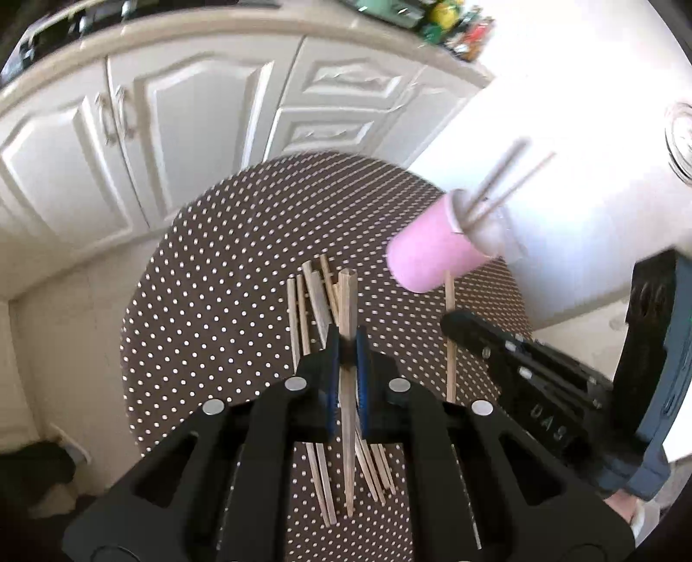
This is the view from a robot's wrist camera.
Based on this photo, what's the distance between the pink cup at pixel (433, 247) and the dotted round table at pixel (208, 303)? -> As the crow flies, the pink cup at pixel (433, 247) to the dotted round table at pixel (208, 303) is 211 millimeters.
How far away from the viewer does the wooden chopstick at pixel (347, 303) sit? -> Relative to the camera, the wooden chopstick at pixel (347, 303) sits at a depth of 124 millimeters.
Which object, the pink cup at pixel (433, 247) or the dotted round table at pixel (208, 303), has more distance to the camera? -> When the pink cup at pixel (433, 247) and the dotted round table at pixel (208, 303) are compared by camera distance, the farther is the pink cup.
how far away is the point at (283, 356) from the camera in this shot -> The camera is separated from the point at (283, 356) by 220 millimeters.
